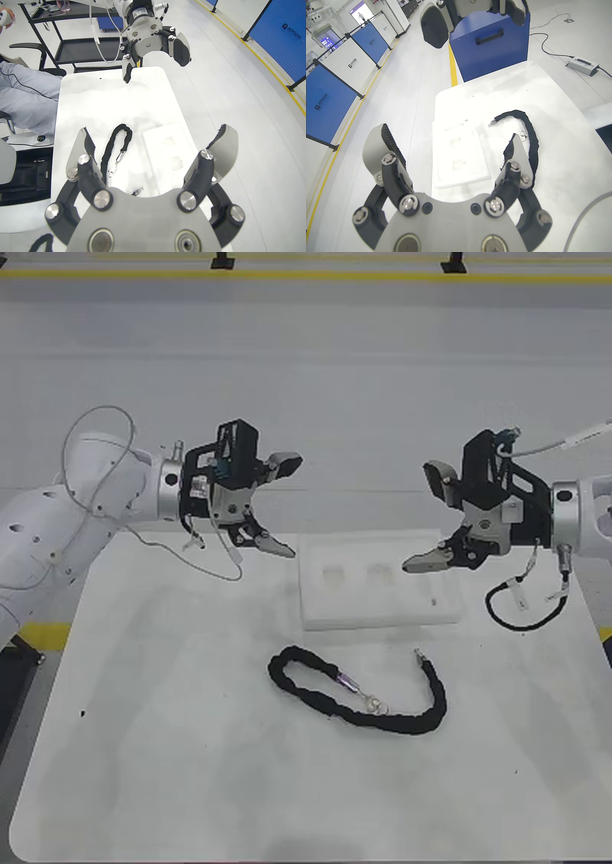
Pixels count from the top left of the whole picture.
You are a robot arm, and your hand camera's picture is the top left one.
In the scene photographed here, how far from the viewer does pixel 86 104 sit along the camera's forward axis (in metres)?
0.556

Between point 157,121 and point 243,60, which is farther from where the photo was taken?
point 243,60

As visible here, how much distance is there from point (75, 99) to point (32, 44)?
601 millimetres

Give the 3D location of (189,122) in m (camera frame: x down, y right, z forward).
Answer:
(0.016, 0.436, 1.215)

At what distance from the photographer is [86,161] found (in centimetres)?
8.0

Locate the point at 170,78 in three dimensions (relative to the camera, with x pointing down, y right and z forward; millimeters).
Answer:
(-549, 275, 1463)

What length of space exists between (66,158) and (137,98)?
0.414m

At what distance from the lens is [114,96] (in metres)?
0.592

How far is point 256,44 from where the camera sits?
6.464ft

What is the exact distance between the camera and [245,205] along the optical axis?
918mm

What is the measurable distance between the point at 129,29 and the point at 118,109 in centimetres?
37.6

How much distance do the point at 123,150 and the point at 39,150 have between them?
617mm

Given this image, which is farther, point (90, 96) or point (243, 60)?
point (243, 60)

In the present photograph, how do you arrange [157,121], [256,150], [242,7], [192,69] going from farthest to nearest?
1. [242,7]
2. [192,69]
3. [256,150]
4. [157,121]

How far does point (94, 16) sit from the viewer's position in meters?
0.729

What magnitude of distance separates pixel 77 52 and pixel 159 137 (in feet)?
3.635

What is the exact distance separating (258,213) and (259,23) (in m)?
2.802

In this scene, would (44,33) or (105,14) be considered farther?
(44,33)

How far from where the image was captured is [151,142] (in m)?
0.474

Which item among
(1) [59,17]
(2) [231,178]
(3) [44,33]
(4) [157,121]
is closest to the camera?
(4) [157,121]

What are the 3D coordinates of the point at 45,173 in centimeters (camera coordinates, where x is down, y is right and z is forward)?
(34.0, -65.9, 68.2)

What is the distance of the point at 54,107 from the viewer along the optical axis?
2.093ft

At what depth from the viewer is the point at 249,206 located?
0.917 meters
